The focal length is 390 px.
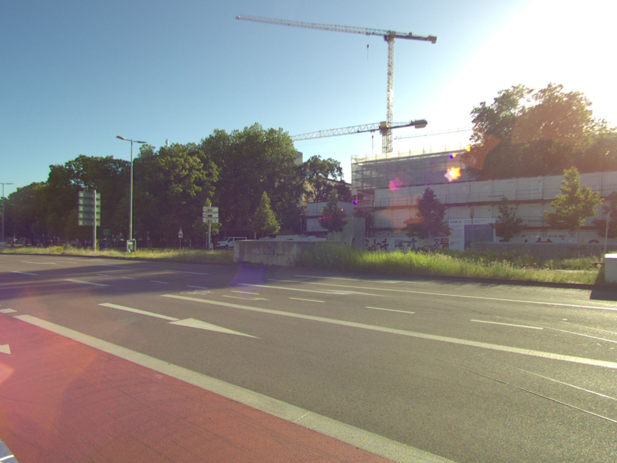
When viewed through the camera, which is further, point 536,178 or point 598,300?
point 536,178

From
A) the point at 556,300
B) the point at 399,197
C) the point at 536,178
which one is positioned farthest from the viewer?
the point at 399,197

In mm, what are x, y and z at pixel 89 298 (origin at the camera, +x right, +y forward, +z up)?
(-5435, 9272, -1621)

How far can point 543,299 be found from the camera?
8763mm

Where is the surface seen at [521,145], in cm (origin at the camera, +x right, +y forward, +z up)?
(2766, 5274, 1088)

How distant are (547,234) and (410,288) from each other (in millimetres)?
40285

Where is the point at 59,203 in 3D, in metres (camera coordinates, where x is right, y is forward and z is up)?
(-50.90, 75.88, 5.50)

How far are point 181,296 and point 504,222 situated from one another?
137 ft

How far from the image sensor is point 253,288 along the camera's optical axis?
10.7m

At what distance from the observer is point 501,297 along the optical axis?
883 centimetres

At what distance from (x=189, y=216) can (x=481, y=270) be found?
62335 millimetres

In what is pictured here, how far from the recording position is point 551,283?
10887mm

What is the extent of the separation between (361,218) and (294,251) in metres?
37.9

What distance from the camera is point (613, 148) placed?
49.0m

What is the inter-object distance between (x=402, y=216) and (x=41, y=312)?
48.7 meters

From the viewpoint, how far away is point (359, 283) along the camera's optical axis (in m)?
11.9

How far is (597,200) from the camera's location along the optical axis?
24.5 m

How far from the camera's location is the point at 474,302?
853 centimetres

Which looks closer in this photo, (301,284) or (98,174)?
(301,284)

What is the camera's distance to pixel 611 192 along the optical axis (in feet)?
133

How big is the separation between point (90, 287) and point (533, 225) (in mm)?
45349

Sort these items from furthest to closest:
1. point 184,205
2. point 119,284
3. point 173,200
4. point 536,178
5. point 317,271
1. point 184,205
2. point 173,200
3. point 536,178
4. point 317,271
5. point 119,284

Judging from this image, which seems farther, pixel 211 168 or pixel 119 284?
pixel 211 168
